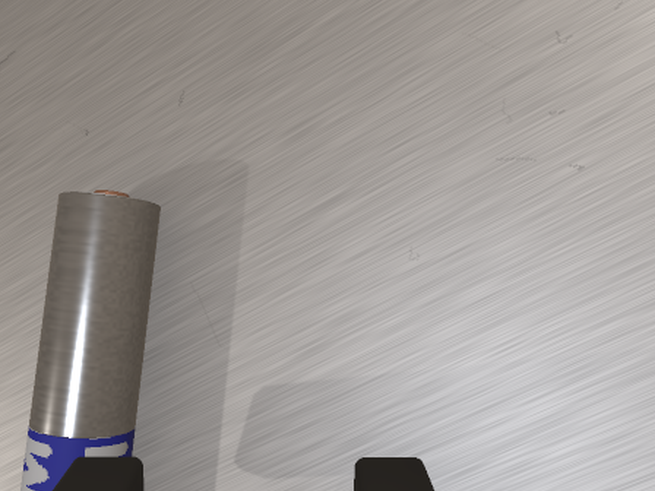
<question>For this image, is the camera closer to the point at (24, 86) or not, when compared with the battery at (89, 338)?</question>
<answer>No.</answer>
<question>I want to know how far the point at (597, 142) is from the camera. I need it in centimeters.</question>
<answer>10.2</answer>
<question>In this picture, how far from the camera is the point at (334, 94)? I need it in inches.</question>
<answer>4.5</answer>
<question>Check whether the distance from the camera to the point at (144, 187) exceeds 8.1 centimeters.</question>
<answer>Yes.</answer>
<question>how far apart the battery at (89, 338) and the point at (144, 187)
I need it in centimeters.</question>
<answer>3.4</answer>
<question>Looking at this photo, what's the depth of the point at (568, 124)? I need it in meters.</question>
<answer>0.103</answer>
